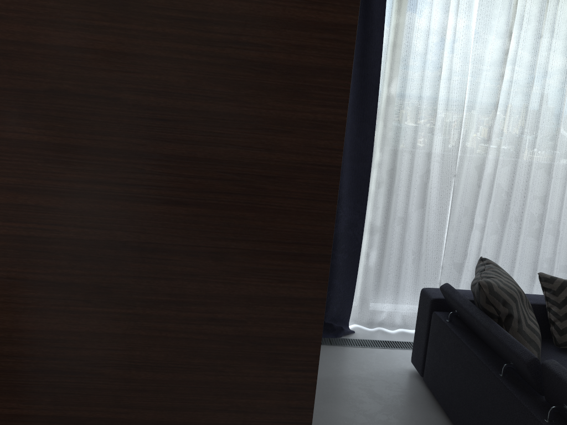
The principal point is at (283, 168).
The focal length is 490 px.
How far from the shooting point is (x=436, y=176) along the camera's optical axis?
331 cm

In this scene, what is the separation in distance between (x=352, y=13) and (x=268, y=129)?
420 millimetres

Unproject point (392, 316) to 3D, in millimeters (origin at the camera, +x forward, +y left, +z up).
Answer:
(3370, -754, -1016)

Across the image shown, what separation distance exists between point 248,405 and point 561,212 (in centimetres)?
278

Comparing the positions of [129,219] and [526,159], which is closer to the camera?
[129,219]

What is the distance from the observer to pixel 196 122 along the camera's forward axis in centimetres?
143

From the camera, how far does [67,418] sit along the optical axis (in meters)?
1.50

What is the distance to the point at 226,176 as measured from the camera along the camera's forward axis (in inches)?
57.2

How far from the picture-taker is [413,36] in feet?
10.4

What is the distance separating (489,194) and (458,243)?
0.39m

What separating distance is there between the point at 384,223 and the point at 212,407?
1988mm

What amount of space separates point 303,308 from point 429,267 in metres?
2.10

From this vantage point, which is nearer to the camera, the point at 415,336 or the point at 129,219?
the point at 129,219

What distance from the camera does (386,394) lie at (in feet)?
8.55

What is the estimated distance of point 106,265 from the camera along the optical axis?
4.77ft

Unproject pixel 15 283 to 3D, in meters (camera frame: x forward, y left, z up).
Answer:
(1.44, 0.79, -0.34)

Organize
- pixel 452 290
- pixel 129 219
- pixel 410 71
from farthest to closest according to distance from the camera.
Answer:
1. pixel 410 71
2. pixel 452 290
3. pixel 129 219

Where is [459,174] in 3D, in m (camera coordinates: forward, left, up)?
(3.30, -1.19, -0.04)

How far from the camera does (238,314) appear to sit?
1.51m

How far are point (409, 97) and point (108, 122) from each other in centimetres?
231

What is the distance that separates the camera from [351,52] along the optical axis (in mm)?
1442

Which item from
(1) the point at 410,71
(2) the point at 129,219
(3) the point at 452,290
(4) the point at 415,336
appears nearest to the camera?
(2) the point at 129,219

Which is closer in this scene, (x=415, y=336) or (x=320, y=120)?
(x=320, y=120)
